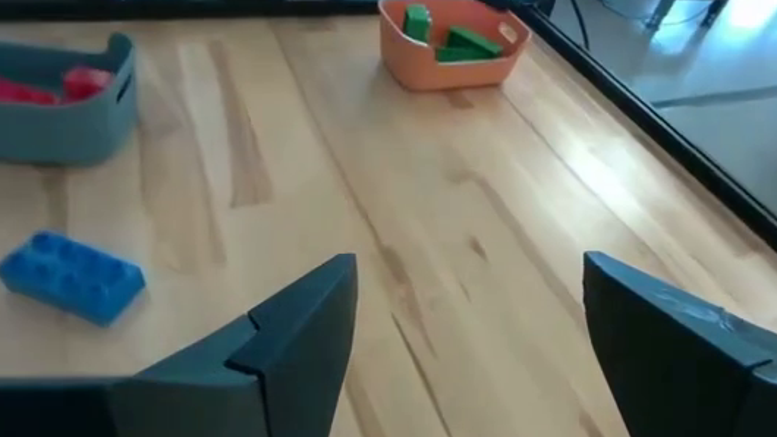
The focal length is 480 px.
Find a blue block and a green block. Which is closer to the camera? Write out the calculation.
Blue block: pixel (59, 272), depth ≈ 25.8 cm
Green block: pixel (462, 37), depth ≈ 52.9 cm
Depths: 25.8 < 52.9
Answer: blue block
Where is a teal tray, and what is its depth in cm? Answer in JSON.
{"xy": [72, 134], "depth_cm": 31.5}
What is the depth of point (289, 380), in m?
0.067
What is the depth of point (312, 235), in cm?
33.9
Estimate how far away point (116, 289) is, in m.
0.262
